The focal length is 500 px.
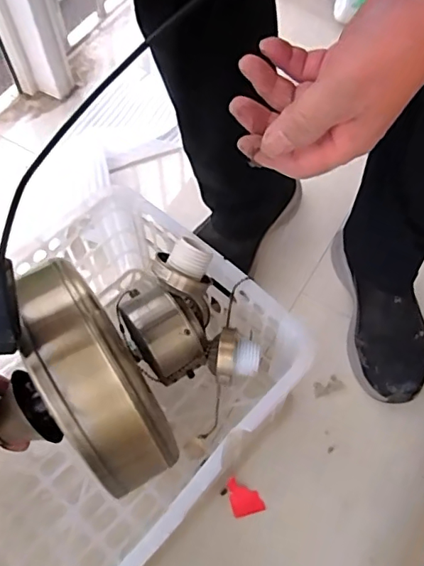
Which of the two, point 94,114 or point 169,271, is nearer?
point 169,271

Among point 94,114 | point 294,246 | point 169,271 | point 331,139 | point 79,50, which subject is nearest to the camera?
point 331,139

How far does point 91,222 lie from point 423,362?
455mm

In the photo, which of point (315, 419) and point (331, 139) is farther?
point (315, 419)

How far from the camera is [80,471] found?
0.580 m

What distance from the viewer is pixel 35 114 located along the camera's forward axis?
883mm

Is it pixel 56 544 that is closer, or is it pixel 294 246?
pixel 56 544

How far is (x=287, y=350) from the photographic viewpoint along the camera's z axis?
1.760ft

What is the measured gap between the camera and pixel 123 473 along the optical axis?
17.13 inches

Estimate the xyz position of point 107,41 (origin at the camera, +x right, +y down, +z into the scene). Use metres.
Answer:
(-0.191, -0.440, 0.979)

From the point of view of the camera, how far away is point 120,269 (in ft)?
2.255

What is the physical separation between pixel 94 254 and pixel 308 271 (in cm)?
31.2

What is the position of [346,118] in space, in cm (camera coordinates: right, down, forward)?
(8.1, -9.8, 30.9)

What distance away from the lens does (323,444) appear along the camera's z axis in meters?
0.625

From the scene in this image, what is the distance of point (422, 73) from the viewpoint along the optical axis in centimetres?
29.2

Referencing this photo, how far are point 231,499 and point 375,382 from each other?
0.235 meters

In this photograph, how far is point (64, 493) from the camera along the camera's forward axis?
1.862ft

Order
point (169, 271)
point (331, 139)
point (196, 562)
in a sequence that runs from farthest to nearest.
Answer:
1. point (196, 562)
2. point (169, 271)
3. point (331, 139)

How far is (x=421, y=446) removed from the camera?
0.618m

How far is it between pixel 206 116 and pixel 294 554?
504 millimetres

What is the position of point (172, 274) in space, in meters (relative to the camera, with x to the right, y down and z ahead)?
(-0.037, -0.007, 0.492)

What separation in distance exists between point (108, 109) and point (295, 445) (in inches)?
24.56

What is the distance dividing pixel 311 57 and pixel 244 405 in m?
0.416
